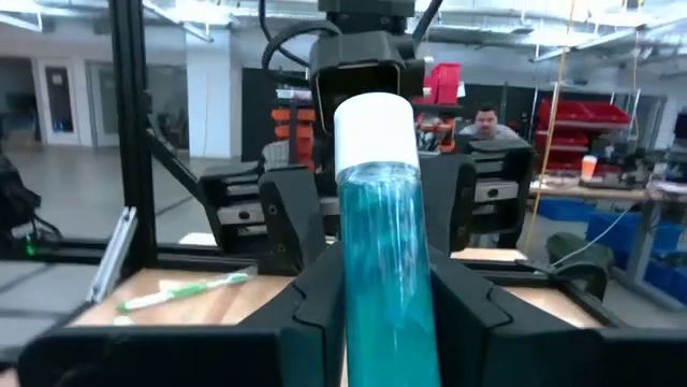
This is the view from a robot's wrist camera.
From the camera's viewpoint, the farther of the point at (330, 49) and the point at (177, 89) is the point at (177, 89).
The point at (356, 81) has a depth from the camera of 18.1 cm.
From the camera's viewpoint, the farther of the point at (461, 284) and the point at (264, 285) is the point at (264, 285).
The point at (10, 55) has a depth from the camera of 399.8 cm.
The camera sees the point at (428, 114) at a depth of 209.4 cm.
The distance from the point at (264, 285) to the point at (330, 49) is 45.3 cm.
